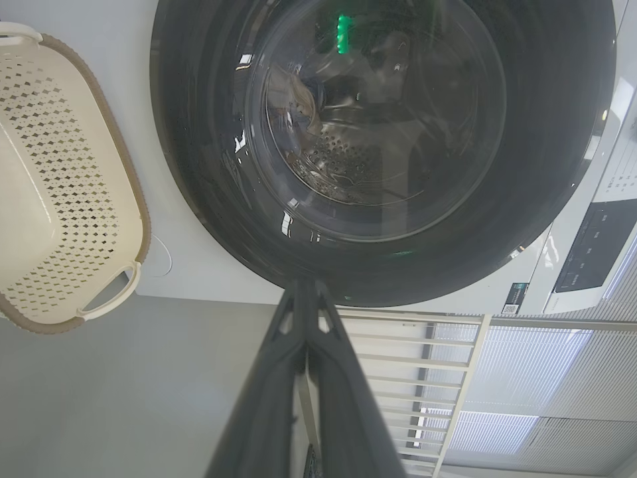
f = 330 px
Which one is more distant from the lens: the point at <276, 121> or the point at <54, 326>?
the point at <276, 121>
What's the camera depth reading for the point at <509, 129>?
35.5 centimetres
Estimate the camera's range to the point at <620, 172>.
37.0 centimetres
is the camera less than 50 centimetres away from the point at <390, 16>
yes
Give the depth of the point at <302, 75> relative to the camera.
38.7 centimetres
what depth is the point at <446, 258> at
41.9 centimetres
